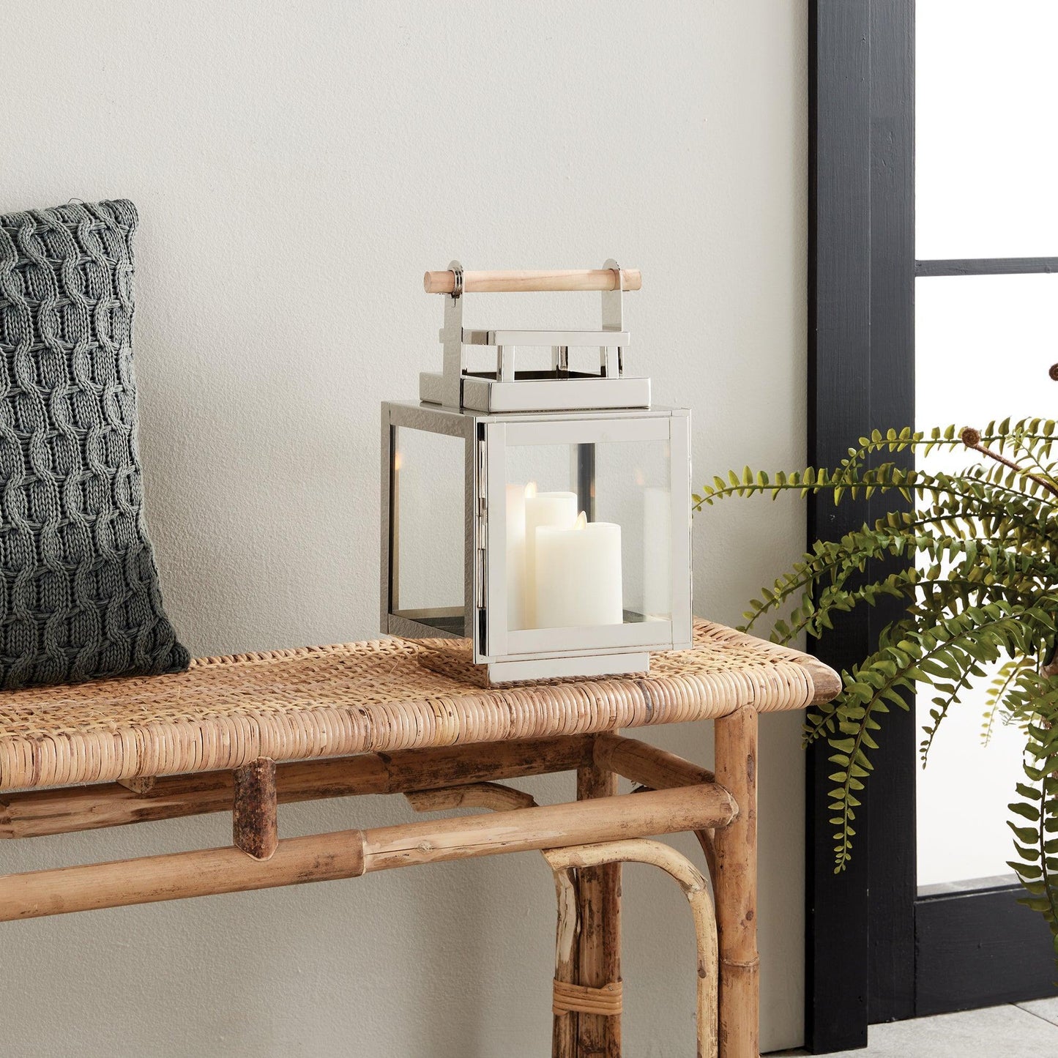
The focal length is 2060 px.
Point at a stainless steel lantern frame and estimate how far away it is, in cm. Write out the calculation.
Location: (485, 477)
Endpoints: (527, 274), (543, 677)
Span in pixels = sqrt((543 - 527)^2 + (677 - 274)^2) = 403 px
Physical span ≈ 35.0 cm
Distance = focal length * physical span / span in pixels = 2060 * 35.0 / 403 = 178.9 cm
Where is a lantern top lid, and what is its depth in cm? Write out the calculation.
Location: (561, 342)
Endpoints: (442, 344), (627, 348)
Span in pixels = sqrt((627 - 442)^2 + (348 - 344)^2) = 185 px
Physical span ≈ 16.2 cm
Distance = focal length * physical span / span in pixels = 2060 * 16.2 / 185 = 180.4 cm
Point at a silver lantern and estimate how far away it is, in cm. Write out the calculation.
Location: (537, 495)
Endpoints: (511, 273), (559, 673)
Span in pixels = sqrt((559 - 511)^2 + (673 - 273)^2) = 403 px
Physical span ≈ 35.2 cm
Distance = focal length * physical span / span in pixels = 2060 * 35.2 / 403 = 179.9 cm
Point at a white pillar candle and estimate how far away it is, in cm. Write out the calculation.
Location: (534, 520)
Endpoints: (525, 625), (551, 492)
Span in pixels = sqrt((551 - 525)^2 + (625 - 492)^2) = 136 px
Physical span ≈ 11.9 cm
Distance = focal length * physical span / span in pixels = 2060 * 11.9 / 136 = 180.2 cm
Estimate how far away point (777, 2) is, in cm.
225.1
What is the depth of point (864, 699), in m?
2.033
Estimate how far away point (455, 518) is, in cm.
180.5
